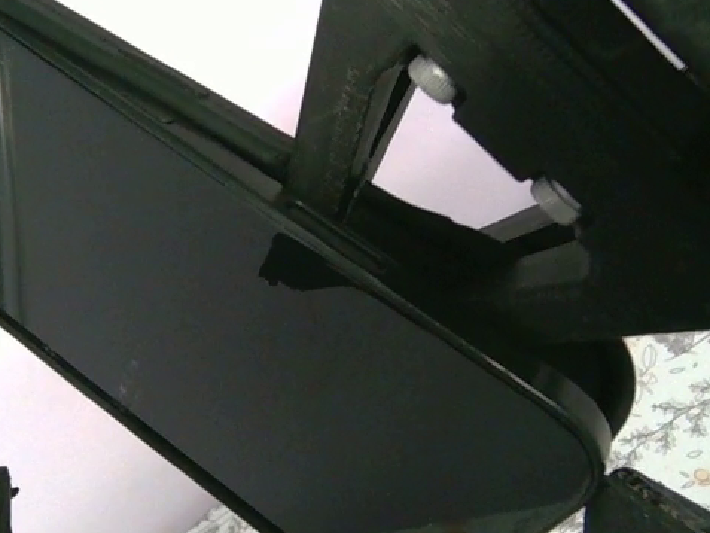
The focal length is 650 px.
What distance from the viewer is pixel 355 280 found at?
0.311 ft

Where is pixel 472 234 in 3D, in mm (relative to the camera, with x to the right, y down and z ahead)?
(18, -5, 103)

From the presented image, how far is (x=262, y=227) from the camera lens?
97 mm

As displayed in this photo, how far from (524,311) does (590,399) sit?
0.055 ft

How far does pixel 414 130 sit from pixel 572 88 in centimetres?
47.3

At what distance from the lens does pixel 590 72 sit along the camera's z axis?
0.07 meters

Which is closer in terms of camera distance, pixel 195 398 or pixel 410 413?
pixel 410 413

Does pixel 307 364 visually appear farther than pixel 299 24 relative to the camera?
No

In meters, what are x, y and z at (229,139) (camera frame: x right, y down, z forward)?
(-0.020, -0.020, 0.099)

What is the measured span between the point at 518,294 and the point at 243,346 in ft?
0.16

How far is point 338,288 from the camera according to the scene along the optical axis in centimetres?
9.7

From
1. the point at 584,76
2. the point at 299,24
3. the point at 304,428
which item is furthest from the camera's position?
the point at 299,24

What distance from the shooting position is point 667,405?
43.4 cm

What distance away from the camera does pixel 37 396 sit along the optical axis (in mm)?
434

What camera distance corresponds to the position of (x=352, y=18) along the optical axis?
7.6 cm

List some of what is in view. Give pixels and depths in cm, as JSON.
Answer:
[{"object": "phone", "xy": [219, 350], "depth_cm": 11.6}]

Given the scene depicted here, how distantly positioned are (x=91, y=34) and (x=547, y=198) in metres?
0.08

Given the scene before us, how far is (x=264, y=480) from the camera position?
5.05 inches
